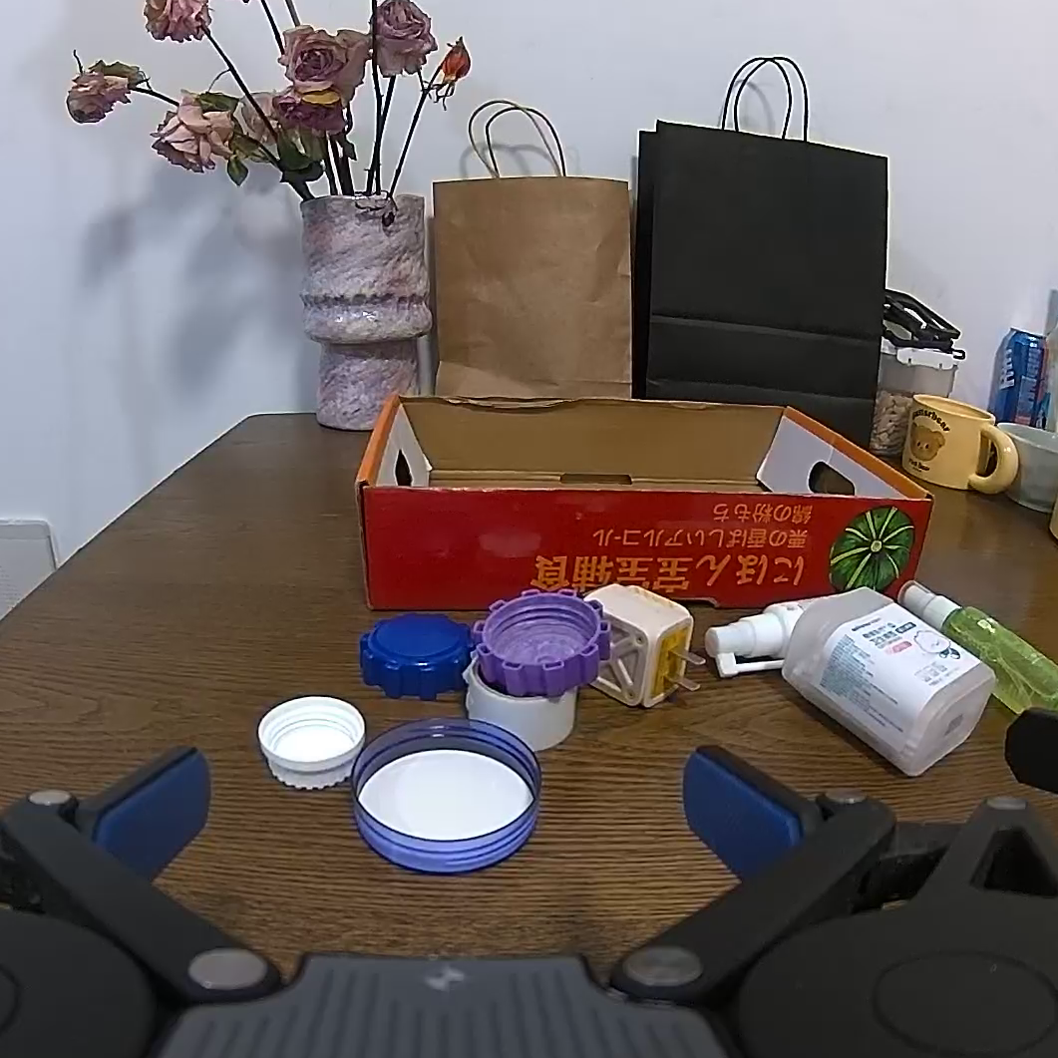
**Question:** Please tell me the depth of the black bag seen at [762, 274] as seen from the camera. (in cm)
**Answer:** 66.4 centimetres.

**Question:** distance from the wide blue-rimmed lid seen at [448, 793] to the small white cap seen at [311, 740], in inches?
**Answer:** 2.2 inches.

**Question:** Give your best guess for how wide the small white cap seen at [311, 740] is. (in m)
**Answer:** 0.042 metres.

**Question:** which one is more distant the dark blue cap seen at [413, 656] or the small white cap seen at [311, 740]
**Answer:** The dark blue cap.

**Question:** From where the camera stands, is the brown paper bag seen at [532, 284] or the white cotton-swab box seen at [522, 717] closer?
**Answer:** The white cotton-swab box.

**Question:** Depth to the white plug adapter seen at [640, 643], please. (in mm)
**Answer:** 311 millimetres.

